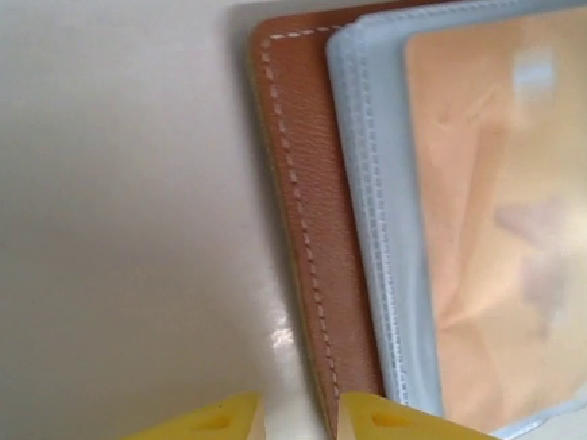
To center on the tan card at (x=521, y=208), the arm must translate right.
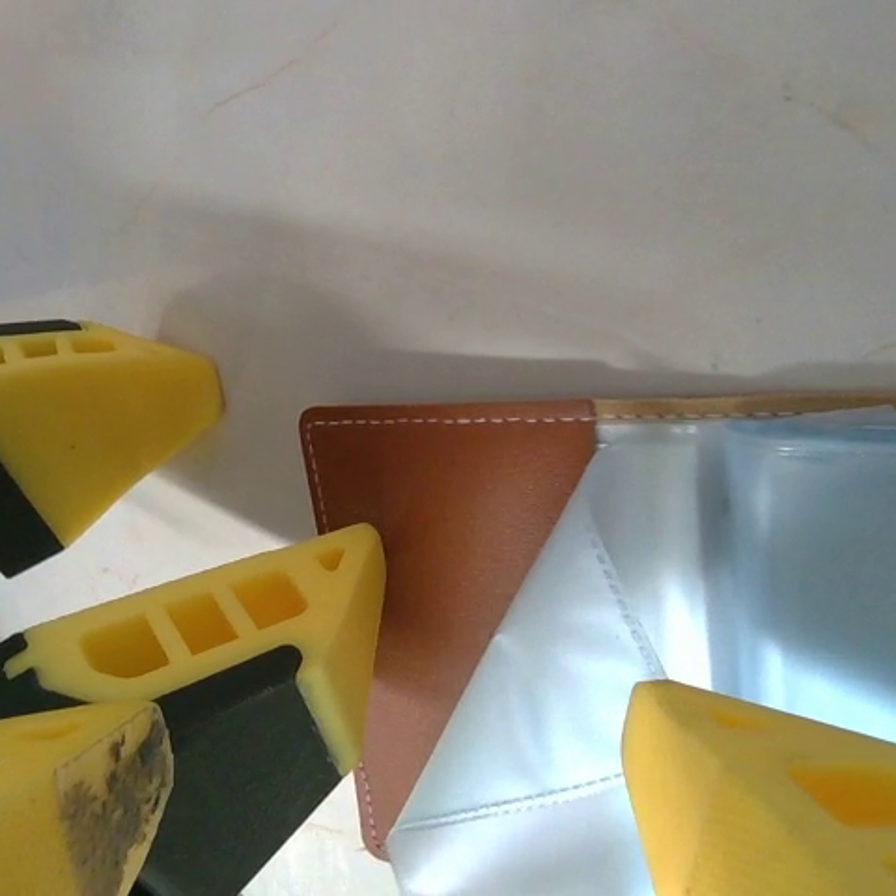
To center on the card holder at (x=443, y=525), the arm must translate right.
